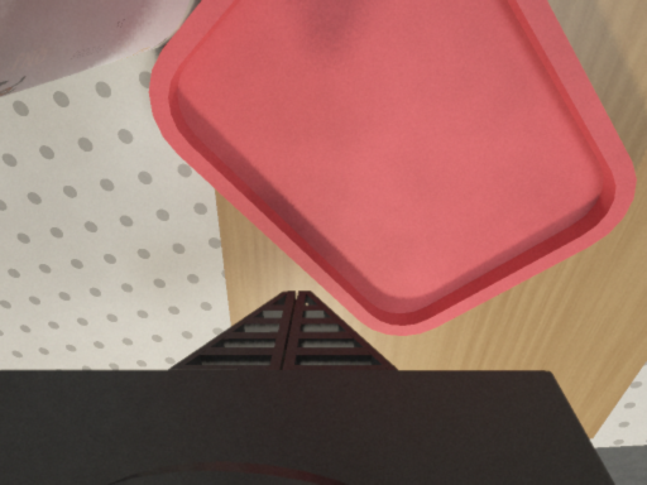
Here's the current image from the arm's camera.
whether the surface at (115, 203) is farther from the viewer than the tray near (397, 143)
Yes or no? Yes
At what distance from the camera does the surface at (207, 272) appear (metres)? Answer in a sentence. Along the camera's viewing axis, the surface at (207, 272) is 0.202 m out.
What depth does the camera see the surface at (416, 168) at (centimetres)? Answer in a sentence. The surface at (416, 168) has a depth from the camera of 16.2 cm.
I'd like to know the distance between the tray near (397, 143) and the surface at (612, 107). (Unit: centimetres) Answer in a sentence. The vector from the tray near (397, 143) to the surface at (612, 107) has a length of 7.9 cm.
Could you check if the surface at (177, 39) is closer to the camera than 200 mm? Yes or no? Yes
